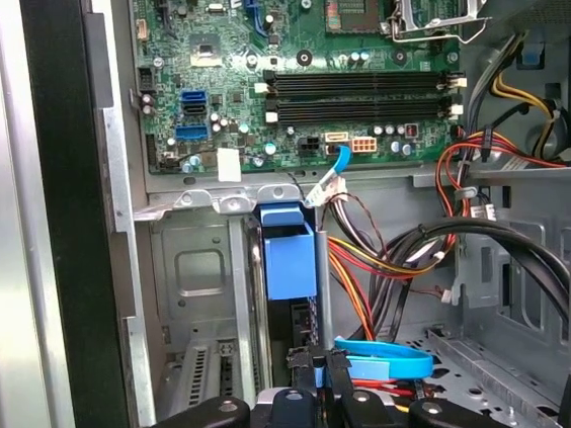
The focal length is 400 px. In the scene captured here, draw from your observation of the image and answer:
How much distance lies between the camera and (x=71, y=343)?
0.140m

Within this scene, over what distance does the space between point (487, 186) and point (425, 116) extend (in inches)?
2.78

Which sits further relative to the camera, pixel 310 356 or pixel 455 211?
pixel 455 211

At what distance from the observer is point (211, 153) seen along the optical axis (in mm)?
292

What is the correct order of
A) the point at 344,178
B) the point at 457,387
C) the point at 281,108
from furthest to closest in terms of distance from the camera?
the point at 344,178 → the point at 281,108 → the point at 457,387

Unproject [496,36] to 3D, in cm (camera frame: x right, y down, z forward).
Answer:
(16.5, -13.8, 31.1)

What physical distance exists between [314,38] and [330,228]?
5.64 inches

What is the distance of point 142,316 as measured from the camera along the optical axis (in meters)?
0.150

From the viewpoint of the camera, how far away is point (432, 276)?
344mm

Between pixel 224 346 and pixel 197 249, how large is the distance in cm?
7.8

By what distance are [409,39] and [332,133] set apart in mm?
92

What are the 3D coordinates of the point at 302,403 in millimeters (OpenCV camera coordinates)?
(5, 52, 108)

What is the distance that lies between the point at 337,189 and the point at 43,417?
29.2cm

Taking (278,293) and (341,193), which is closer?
(278,293)

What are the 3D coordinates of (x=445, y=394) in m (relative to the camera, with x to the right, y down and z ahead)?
(0.103, 0.115, 0.251)

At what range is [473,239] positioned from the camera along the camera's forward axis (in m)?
0.284

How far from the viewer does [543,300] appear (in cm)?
24.6

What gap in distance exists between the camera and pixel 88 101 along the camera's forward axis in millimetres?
135

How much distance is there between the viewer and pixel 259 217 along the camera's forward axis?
16.6 centimetres

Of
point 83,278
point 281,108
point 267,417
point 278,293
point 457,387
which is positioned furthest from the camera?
point 281,108

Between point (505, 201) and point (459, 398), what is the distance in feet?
0.445

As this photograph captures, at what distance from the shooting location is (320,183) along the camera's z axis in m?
0.257

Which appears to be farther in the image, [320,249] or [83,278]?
[320,249]
